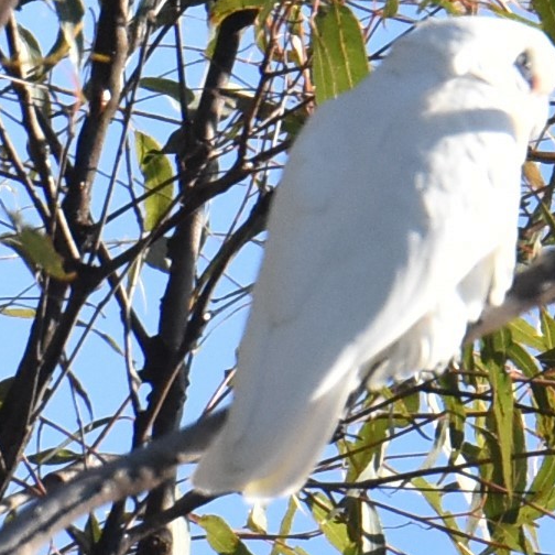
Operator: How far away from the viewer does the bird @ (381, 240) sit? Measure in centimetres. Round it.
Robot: Close to 136 centimetres.
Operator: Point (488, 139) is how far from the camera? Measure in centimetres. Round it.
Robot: Close to 141 centimetres.
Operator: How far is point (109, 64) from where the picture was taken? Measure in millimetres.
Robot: Its depth is about 1541 millimetres.
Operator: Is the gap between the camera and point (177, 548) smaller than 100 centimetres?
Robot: no
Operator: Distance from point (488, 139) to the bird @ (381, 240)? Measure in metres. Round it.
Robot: It comes to 0.11 metres.
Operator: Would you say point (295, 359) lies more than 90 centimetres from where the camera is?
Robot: yes
